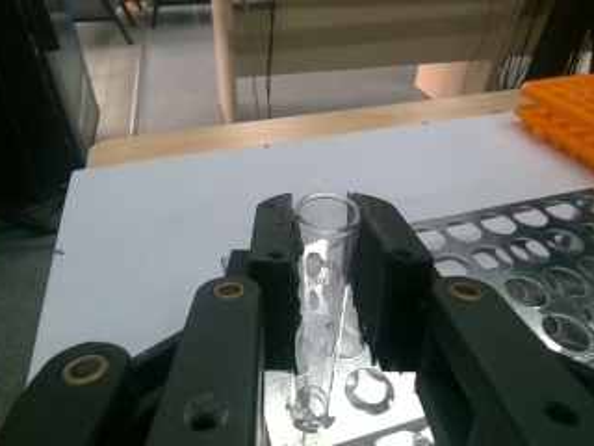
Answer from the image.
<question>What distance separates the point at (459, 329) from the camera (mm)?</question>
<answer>65</answer>
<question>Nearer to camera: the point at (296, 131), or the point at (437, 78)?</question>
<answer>point at (296, 131)</answer>
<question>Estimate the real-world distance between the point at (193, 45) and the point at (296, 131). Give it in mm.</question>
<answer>2895</answer>
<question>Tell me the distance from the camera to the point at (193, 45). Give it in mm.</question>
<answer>3011</answer>
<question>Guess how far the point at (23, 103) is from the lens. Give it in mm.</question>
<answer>1162</answer>
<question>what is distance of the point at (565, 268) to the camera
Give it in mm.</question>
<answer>206</answer>
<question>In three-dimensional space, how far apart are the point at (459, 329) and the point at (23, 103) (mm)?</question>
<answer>1434</answer>
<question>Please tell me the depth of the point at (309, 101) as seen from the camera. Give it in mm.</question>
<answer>2110</answer>
